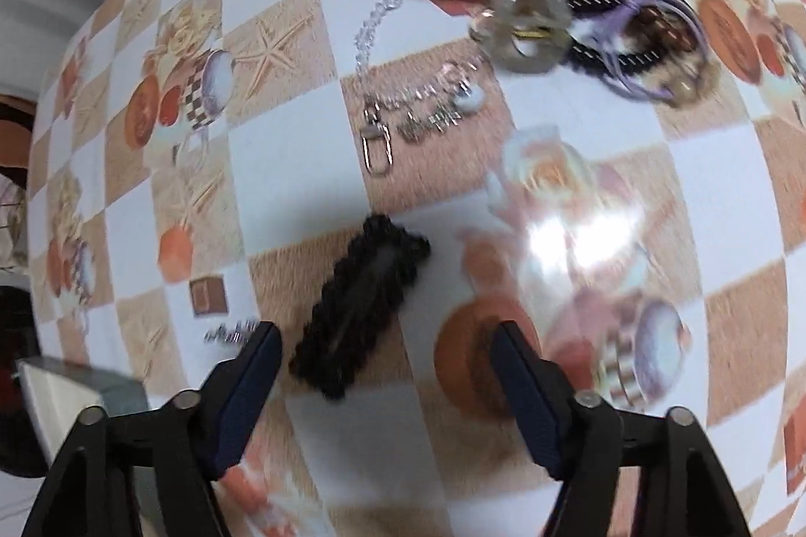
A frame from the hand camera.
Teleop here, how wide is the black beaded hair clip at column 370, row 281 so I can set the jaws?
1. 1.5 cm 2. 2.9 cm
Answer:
2
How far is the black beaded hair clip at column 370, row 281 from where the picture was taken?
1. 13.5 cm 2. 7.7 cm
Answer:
1
